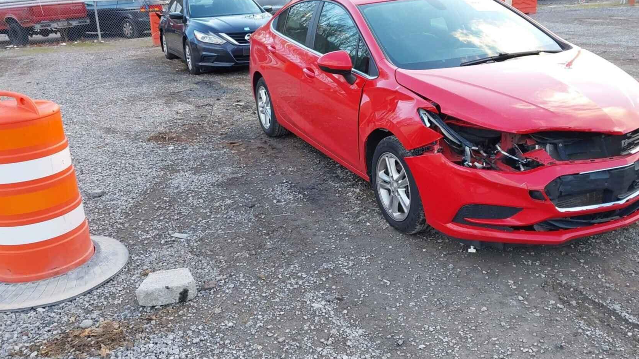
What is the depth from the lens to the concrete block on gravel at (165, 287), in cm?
344.3
